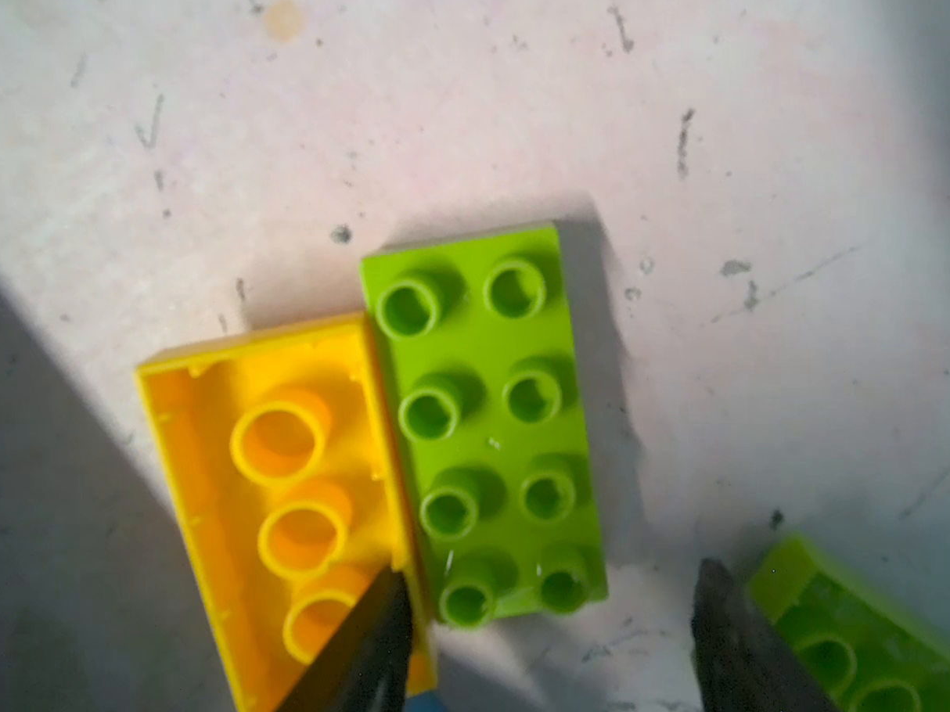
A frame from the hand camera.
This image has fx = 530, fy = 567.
Question: A crop window starts centred on the image; to bring it closer to the upturned yellow brick located at (x=283, y=490), should it slide left or right? Return JSON.
Answer: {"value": "left"}

Question: Cutting the photo along a vertical line between the studs-up green brick located at (x=487, y=424) and the upturned yellow brick located at (x=283, y=490), which half, left or right, would the upturned yellow brick located at (x=283, y=490) end up in? Return JSON.
Answer: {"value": "left"}

